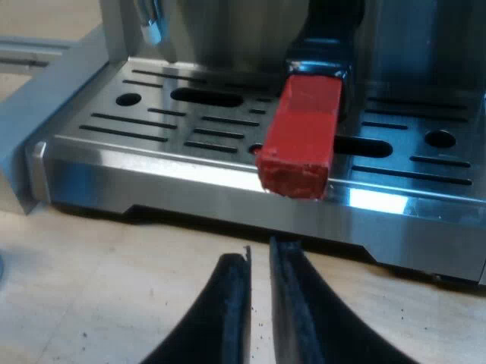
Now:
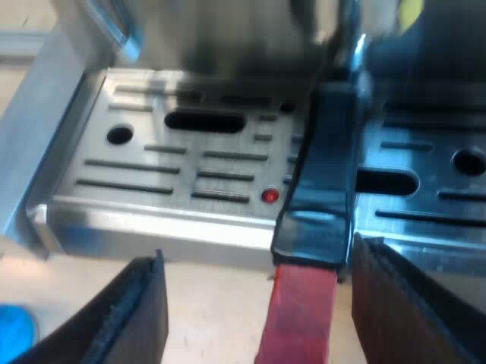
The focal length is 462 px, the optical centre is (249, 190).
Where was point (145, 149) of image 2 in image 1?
[149, 110]
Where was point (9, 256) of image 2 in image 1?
out of view
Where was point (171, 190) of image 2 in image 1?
[166, 139]
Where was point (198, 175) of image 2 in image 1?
[194, 131]
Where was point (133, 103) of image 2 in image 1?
[146, 80]
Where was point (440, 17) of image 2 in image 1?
[418, 21]
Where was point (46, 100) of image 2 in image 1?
[67, 77]
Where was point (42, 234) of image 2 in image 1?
[34, 175]
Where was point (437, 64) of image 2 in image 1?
[415, 70]
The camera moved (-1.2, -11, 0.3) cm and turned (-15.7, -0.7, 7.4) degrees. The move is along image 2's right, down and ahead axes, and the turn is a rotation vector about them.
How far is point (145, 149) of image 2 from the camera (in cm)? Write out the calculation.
In image 1: (149, 110)
Lens distortion: small
With the camera's turn undone = (149, 110) rotated by (15.7, 0.7, -7.4) degrees = (128, -15)
Shift in y = -15 - 149 = -164 px
Pixels from centre = -15 - 190 = -205 px
Depth = (focal length × move down - pixels from centre × move ahead) / shift = (462 × (-11) - (-205) × 0.3) / (-164) = (-5082 - (-61.5)) / (-164) = -5020.5 / (-164) = 30.6 cm
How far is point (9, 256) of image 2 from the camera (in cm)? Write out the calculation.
In image 1: out of view, so can't triangulate
Estimated depth ≈ 34.5 cm
